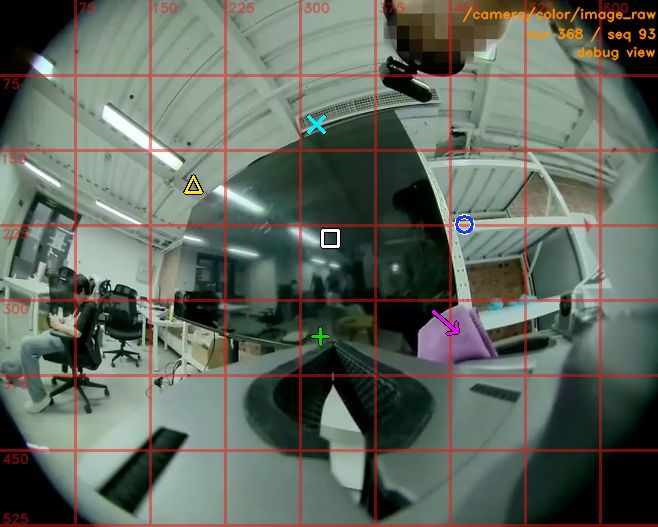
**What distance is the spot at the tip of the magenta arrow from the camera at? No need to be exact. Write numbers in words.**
One hundred two millimetres.

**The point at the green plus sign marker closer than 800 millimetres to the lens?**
Yes.

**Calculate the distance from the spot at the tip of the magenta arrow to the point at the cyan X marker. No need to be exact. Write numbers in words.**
One thousand three hundred thirty-seven millimetres.

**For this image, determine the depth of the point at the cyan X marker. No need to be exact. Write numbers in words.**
Eight hundred seventy-two millimetres.

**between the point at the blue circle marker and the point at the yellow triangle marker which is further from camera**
The point at the yellow triangle marker.

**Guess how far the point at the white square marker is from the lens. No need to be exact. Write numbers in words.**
Three hundred fifty-eight millimetres.

